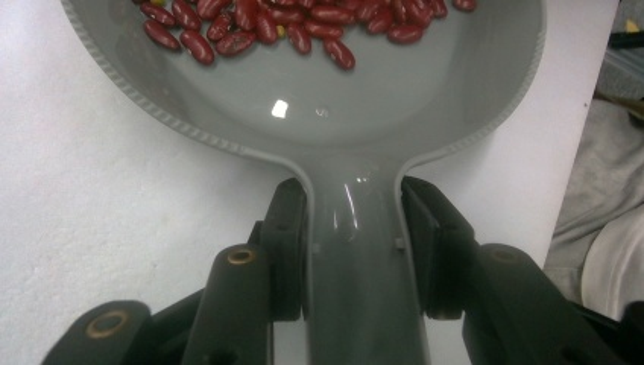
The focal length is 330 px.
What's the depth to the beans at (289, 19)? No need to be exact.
5 inches

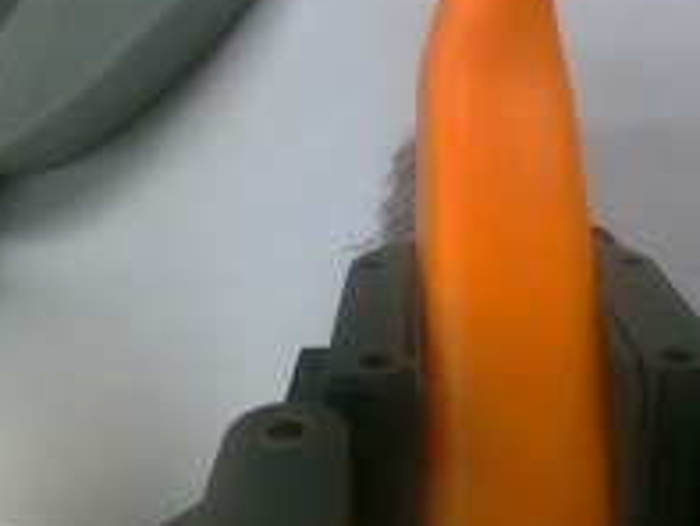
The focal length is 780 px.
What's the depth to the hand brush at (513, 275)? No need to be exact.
3 inches

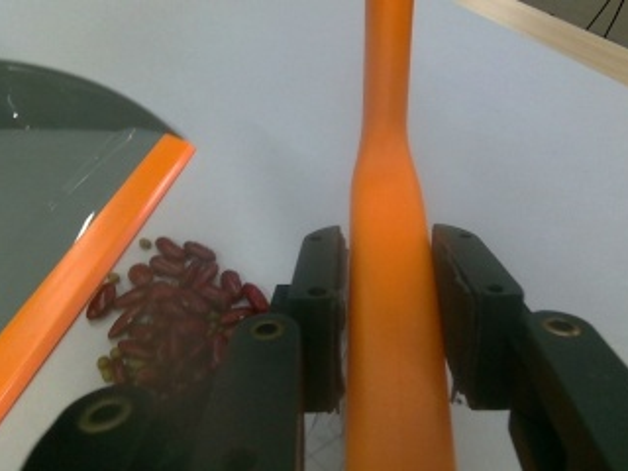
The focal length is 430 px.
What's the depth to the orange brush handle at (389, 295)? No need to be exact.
3 inches

